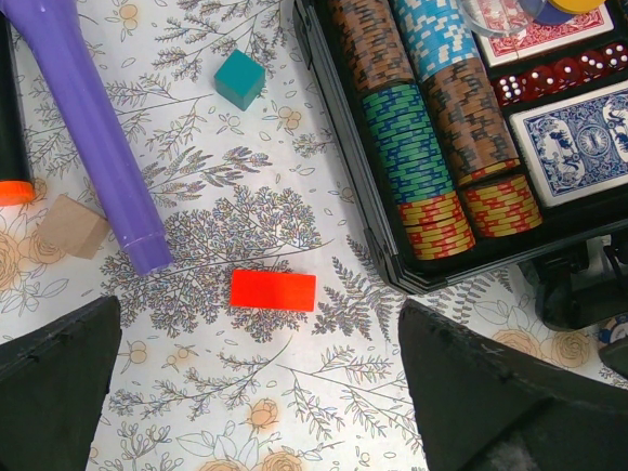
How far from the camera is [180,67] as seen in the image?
328 millimetres

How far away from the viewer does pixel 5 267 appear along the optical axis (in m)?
0.295

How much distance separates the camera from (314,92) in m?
0.339

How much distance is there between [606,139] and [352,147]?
17.2cm

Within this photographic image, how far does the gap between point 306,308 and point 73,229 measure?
156 millimetres

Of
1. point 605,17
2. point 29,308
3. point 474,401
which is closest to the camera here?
point 474,401

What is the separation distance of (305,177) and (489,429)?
255mm

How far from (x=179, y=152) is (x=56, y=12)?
0.376 feet

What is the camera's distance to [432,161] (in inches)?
11.65

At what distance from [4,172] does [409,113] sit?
25.9 centimetres

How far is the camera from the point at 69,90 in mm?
278

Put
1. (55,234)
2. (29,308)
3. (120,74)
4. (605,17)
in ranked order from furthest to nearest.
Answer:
(605,17) > (120,74) > (29,308) > (55,234)

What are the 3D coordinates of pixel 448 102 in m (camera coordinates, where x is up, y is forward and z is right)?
(0.084, 0.307, 0.084)

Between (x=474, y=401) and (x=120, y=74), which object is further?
(x=120, y=74)

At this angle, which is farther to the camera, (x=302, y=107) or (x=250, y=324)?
(x=302, y=107)

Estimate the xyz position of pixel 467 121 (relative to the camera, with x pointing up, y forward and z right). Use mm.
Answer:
(70, 303, 94)

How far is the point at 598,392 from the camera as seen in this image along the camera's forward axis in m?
0.081

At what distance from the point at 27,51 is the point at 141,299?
0.196 meters

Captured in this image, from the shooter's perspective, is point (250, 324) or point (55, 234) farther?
point (250, 324)

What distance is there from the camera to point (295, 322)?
1.039 ft

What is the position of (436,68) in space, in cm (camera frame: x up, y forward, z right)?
(10.6, 30.8, 7.7)

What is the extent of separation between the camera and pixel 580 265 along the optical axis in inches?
11.80

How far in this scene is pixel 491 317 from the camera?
33.3 cm
